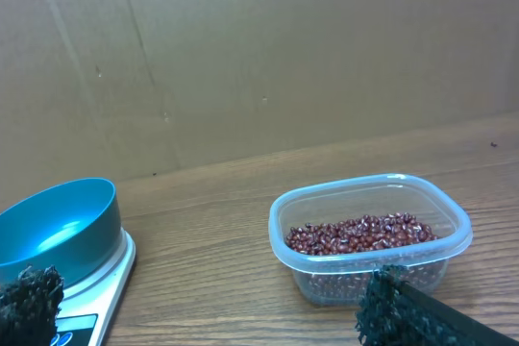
Best lateral move for the gripper to line up with the white scale at (88, 306): left.
The displacement taking the blue bowl at (57, 230) to the white scale at (88, 306), expressed in the camera's left/right, up/down and forward/back, is 8.6 centimeters right, 6.1 centimeters down and 10.4 centimeters back.
